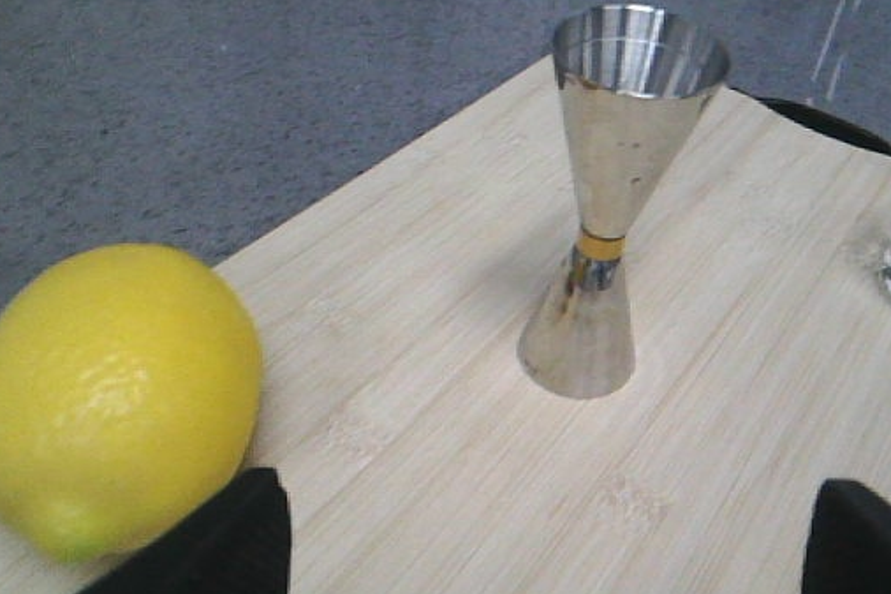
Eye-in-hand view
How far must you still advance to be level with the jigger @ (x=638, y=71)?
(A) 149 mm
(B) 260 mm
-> A
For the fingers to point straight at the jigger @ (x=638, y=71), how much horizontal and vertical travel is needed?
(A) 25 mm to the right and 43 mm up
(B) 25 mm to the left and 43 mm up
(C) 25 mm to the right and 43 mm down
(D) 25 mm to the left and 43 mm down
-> A
